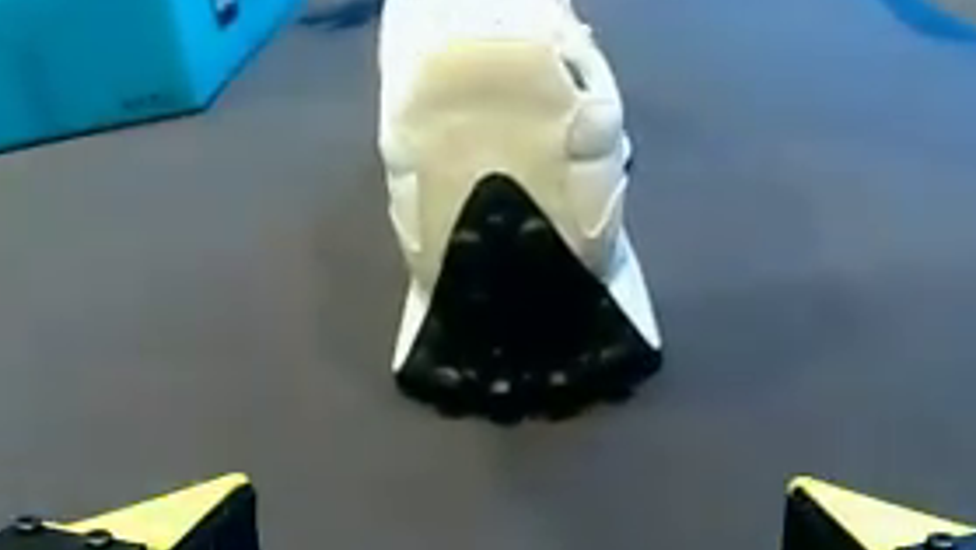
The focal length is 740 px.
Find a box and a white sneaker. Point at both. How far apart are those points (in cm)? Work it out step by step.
Box: pixel (131, 26), depth ≈ 50.2 cm
White sneaker: pixel (526, 317), depth ≈ 22.5 cm
Offset in the image plane ≈ 35.1 cm
Depth offset = 50.2 - 22.5 = 27.7 cm
Total distance = √(offset in the image plane² + depth offset²) = √(35.1² + 27.7²) = 44.7 cm
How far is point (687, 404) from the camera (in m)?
0.236
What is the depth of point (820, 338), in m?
0.254
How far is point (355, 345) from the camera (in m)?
0.283
